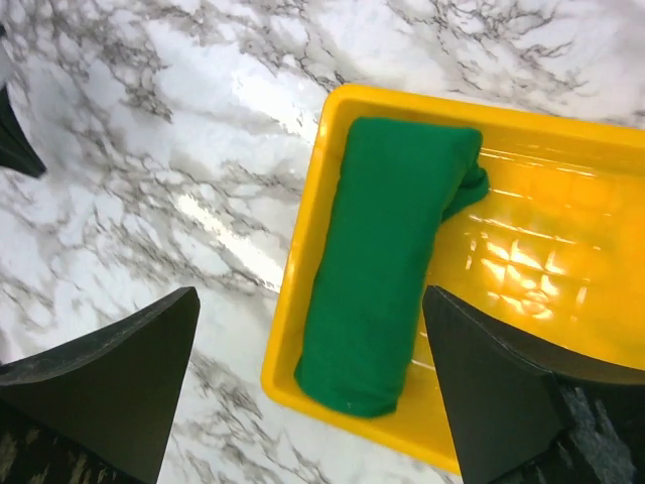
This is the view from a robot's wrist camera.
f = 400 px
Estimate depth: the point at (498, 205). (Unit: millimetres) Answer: 310 millimetres
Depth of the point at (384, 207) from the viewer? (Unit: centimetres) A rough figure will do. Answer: 28 centimetres
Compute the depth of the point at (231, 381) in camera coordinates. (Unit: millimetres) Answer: 390 millimetres
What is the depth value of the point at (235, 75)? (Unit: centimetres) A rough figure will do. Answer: 38 centimetres
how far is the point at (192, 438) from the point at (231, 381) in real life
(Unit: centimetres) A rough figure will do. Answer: 8 centimetres
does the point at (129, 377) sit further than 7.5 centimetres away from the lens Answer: yes
